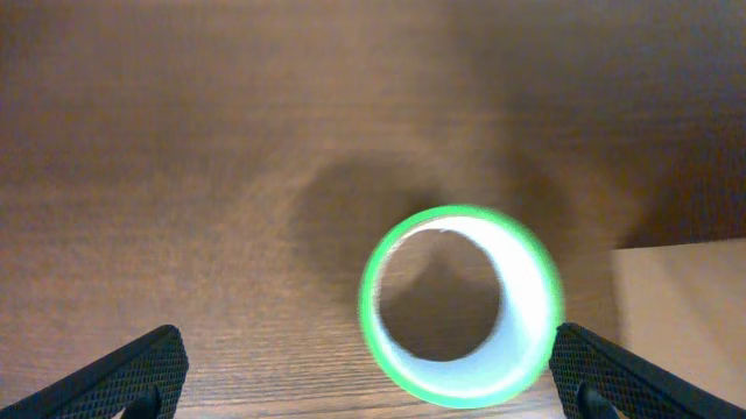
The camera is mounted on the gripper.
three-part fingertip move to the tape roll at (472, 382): 4.7 cm to the right, 7.9 cm down, 5.3 cm forward
